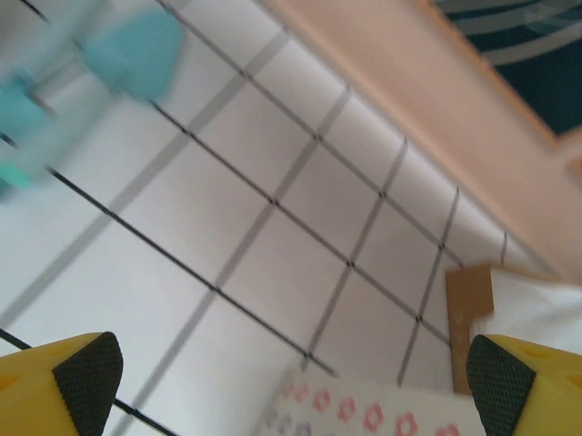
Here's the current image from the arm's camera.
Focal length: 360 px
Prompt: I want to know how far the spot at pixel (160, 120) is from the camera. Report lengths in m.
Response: Approx. 0.314 m

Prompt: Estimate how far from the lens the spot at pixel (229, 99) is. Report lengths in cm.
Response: Approx. 35.5 cm

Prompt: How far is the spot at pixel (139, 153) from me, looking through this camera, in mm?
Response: Approx. 297 mm

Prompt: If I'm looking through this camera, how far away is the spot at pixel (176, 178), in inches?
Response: Approx. 12.0 in

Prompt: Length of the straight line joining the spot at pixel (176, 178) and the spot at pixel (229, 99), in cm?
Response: Approx. 10.4 cm

